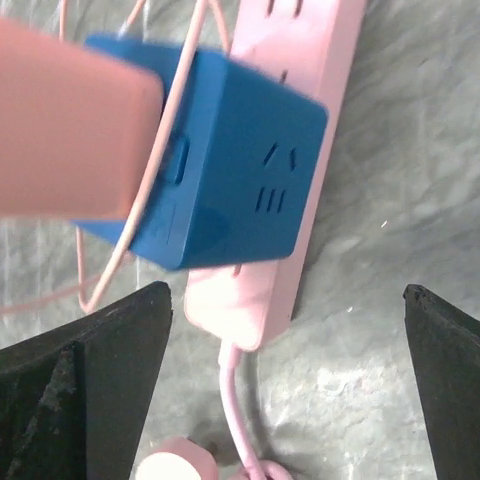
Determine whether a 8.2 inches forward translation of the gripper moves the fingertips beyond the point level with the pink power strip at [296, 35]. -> Yep
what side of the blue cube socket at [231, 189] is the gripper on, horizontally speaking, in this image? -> Right
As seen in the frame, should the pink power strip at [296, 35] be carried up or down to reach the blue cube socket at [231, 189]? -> Down
